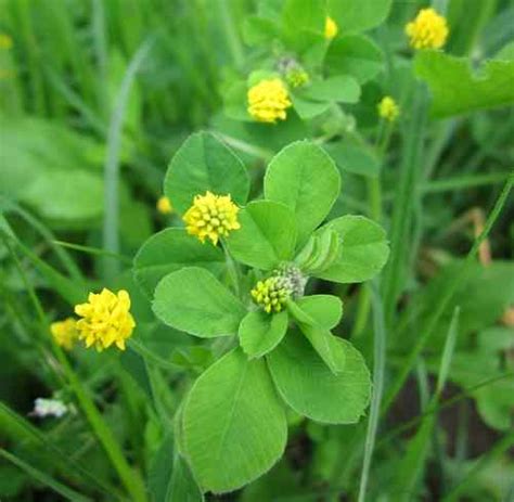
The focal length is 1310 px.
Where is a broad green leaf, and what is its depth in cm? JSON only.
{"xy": [233, 424], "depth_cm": 13.2}
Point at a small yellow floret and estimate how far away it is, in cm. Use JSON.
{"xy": [105, 319], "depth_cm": 13.0}
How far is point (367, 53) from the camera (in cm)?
15.8
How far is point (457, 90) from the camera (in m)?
0.16
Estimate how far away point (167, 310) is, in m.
0.13
